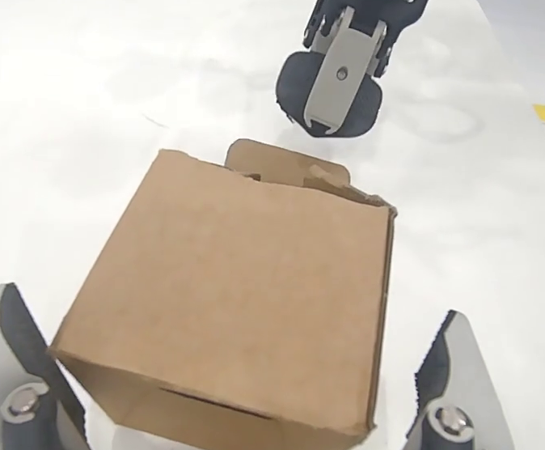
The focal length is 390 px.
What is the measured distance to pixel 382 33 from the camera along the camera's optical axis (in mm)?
206

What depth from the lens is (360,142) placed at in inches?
11.56

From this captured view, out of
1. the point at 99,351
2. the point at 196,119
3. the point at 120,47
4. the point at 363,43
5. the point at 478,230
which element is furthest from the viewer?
the point at 120,47

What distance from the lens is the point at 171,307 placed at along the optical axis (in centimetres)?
9.6

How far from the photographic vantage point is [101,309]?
3.69 inches

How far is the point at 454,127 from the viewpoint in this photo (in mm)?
323

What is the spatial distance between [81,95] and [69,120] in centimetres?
3.1

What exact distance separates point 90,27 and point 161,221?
1.046ft

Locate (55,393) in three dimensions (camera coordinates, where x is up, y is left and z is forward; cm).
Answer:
(-3.5, 4.6, 7.4)

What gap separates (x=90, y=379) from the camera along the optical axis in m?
0.099

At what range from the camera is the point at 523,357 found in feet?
0.641

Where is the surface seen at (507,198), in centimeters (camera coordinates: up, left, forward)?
(1.7, -15.9, 27.6)

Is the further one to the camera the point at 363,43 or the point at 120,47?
the point at 120,47

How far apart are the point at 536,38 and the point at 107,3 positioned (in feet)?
7.004

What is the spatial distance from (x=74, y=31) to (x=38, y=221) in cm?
21.5

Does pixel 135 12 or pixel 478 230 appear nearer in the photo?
pixel 478 230

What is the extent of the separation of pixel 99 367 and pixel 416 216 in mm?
216

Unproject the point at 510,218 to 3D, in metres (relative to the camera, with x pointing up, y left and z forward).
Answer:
(0.004, -0.155, 0.263)

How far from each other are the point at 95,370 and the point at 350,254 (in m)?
0.077

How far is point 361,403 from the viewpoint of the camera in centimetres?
9.0

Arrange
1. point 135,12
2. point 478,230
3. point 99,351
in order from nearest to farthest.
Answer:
1. point 99,351
2. point 478,230
3. point 135,12

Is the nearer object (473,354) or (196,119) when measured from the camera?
(473,354)

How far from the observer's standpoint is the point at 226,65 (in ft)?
1.102
